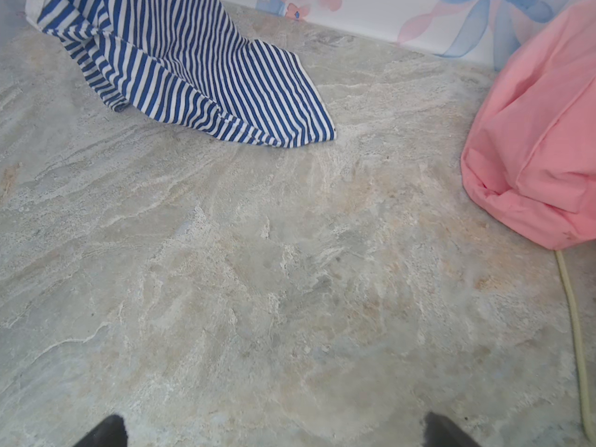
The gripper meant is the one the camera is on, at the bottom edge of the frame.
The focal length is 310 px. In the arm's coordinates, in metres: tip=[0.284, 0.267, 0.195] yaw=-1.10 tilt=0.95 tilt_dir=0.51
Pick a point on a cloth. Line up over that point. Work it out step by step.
Cloth: pixel (191, 70)
Spot straight below the gripper: (287, 428)
Error right in the image ≈ -0.104 m
Error up in the image ≈ 0.353 m
Image right, in the arm's axes = (cos(yaw), sin(yaw)) = (cos(-1.10), sin(-1.10)) = (0.454, -0.891)
Image up, in the arm's axes = (-sin(yaw), cos(yaw)) = (0.891, 0.454)
Move = error right * image right + error up * image up = -0.104 * (0.454, -0.891) + 0.353 * (0.891, 0.454) = (0.267, 0.253) m
Target = tip + move = (0.284, 0.267) + (0.267, 0.253) = (0.551, 0.520) m
Distance to move = sqrt(0.267^2 + 0.253^2) = 0.368 m
Lined up before moving (within 0.02 m)? 0.368 >= 0.02, so no
